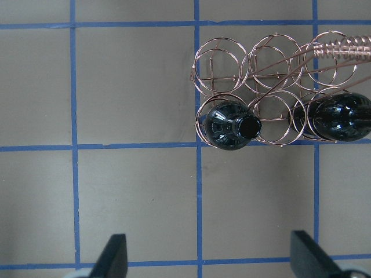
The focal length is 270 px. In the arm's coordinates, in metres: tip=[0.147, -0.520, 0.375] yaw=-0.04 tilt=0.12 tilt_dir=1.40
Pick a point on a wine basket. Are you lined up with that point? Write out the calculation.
Wine basket: at (273, 92)
Going straight down, the gripper lands at: (190, 172)
Gap right in the image ≈ 0.167 m
Gap up in the image ≈ 0.157 m
Image right, in the arm's axes = (cos(yaw), sin(yaw)) = (cos(-0.04), sin(-0.04)) = (0.999, -0.040)
Image up, in the arm's axes = (-sin(yaw), cos(yaw)) = (0.040, 0.999)
Move = gap right · image right + gap up · image up = 0.167 · (0.999, -0.040) + 0.157 · (0.040, 0.999) = (0.173, 0.150) m
Target = tip + move = (0.147, -0.520) + (0.173, 0.150) = (0.320, -0.370) m
Length of the move = √(0.173² + 0.150²) = 0.229 m
Lined up (within 0.02 m)? 0.229 ≥ 0.02, so no
